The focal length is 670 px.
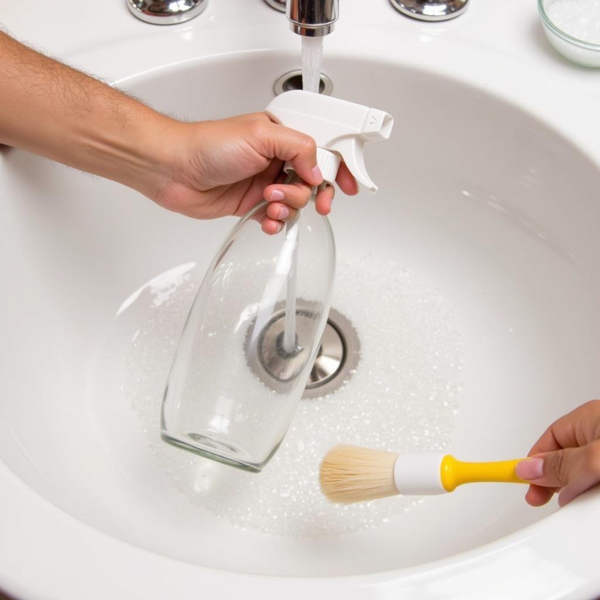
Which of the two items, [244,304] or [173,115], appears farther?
[173,115]

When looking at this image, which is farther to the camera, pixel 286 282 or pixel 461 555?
pixel 286 282

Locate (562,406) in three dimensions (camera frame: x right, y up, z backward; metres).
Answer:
(0.19, -0.08, -0.49)

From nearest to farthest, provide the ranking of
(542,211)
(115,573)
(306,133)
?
(115,573) < (306,133) < (542,211)

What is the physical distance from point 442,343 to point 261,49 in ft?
0.97

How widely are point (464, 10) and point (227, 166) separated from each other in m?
0.27

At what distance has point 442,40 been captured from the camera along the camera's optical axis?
57 cm

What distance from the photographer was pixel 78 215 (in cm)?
55

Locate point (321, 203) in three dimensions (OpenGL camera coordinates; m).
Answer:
(0.02, 0.07, -0.48)

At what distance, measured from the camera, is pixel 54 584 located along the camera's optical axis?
314 mm

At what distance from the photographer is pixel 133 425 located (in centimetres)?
54

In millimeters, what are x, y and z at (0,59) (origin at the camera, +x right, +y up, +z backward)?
(-211, 170, -477)

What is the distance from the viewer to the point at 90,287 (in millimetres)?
574

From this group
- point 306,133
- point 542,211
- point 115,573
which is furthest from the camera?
point 542,211

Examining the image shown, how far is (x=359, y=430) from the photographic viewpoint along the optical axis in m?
0.54

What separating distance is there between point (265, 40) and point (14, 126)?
0.73ft

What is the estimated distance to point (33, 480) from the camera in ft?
1.32

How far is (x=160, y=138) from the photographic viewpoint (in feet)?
1.60

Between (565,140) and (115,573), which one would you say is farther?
(565,140)

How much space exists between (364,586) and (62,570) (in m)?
0.14

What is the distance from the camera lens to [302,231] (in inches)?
19.6

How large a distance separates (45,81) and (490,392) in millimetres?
415

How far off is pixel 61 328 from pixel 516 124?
0.40 meters
